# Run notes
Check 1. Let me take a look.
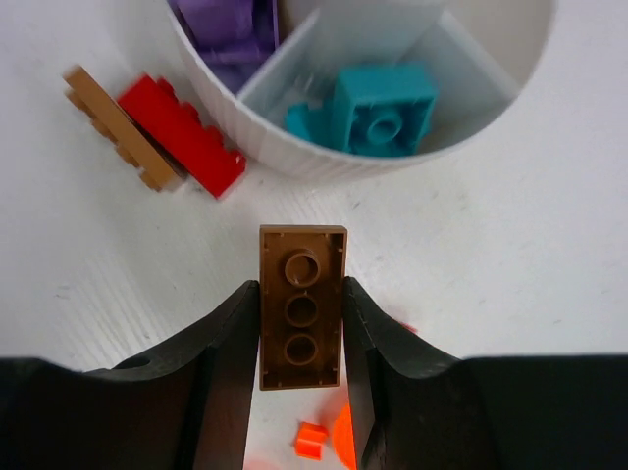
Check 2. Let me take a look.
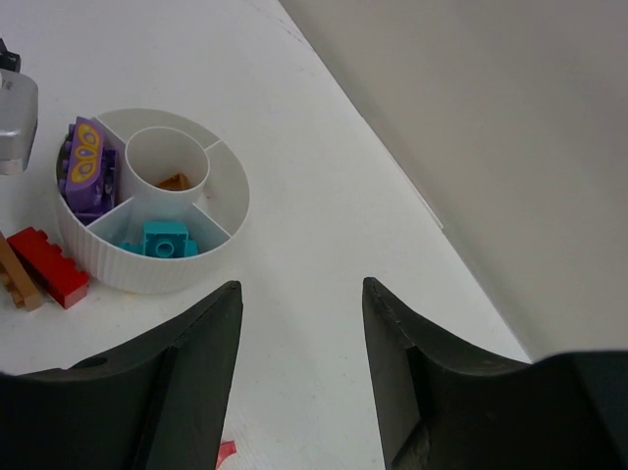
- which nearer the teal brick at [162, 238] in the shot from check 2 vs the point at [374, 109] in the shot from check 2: the teal brick at [162, 238] in the shot from check 2
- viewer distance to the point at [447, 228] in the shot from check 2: 642 millimetres
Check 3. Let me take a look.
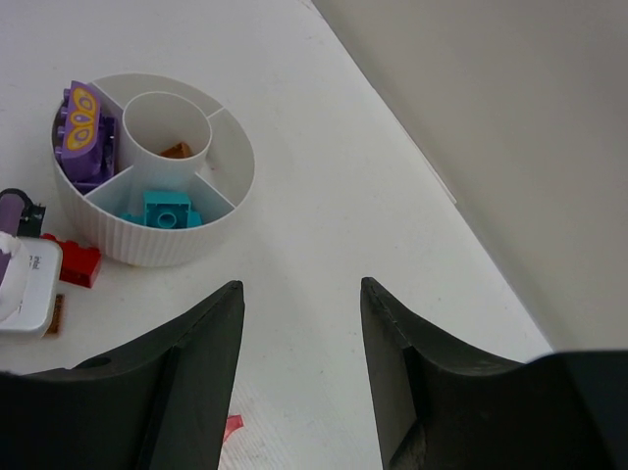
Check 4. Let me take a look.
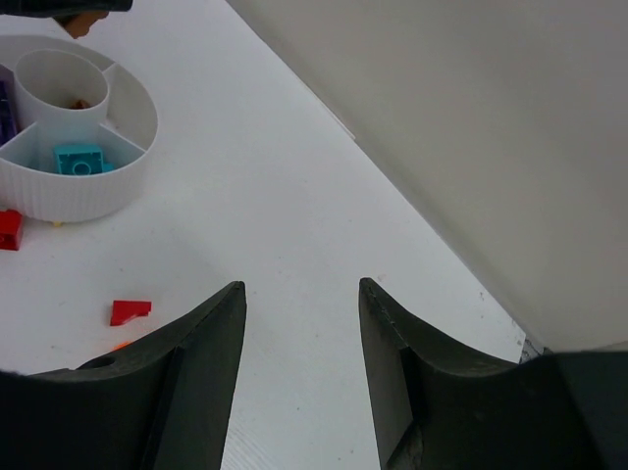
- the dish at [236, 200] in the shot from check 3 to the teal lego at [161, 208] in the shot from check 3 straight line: 64 millimetres
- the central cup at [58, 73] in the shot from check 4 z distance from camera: 314 millimetres
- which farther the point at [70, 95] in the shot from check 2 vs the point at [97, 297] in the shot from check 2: the point at [70, 95] in the shot from check 2
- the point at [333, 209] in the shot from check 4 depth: 560 millimetres
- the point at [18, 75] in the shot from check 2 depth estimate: 161 millimetres
